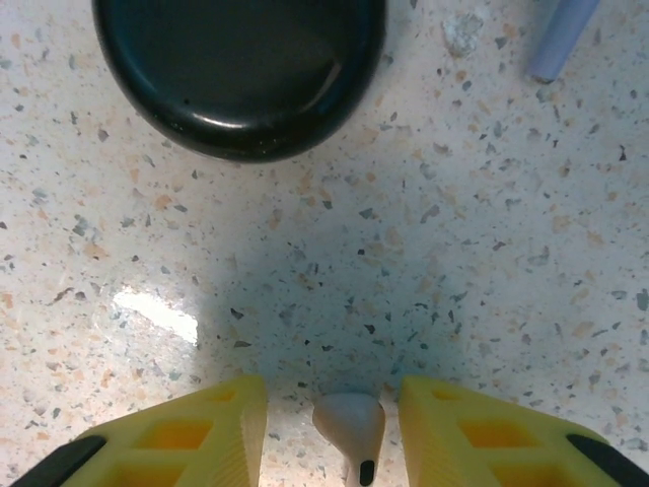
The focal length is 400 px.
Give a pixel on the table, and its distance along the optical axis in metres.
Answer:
[477, 263], 0.089 metres

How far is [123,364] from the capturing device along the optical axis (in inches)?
3.69

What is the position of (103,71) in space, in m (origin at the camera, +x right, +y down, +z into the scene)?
(-0.046, -0.036, 0.081)

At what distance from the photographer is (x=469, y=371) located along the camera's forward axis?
0.094 m

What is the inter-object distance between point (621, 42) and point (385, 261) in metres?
0.065

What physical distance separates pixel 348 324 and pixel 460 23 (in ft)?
0.222

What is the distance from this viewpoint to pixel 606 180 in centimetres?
8.5

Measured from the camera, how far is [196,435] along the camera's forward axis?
2.82 inches

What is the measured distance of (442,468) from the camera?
6.1 cm

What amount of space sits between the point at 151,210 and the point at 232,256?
2.0 cm

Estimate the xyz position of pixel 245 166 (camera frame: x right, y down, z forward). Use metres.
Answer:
(-0.017, -0.017, 0.085)

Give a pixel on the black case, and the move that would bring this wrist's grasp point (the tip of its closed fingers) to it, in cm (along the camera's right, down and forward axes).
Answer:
(237, 71), offset (-1.6, -6.3, -2.8)

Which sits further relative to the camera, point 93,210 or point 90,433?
point 93,210

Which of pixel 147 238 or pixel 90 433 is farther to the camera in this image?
pixel 147 238

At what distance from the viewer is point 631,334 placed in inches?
3.64

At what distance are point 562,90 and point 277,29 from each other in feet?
0.196

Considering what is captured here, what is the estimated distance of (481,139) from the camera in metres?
0.084

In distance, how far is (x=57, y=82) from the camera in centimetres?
8.1

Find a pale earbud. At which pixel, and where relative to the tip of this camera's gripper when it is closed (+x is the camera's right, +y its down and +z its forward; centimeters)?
(350, 427), offset (0.4, 0.5, -0.7)
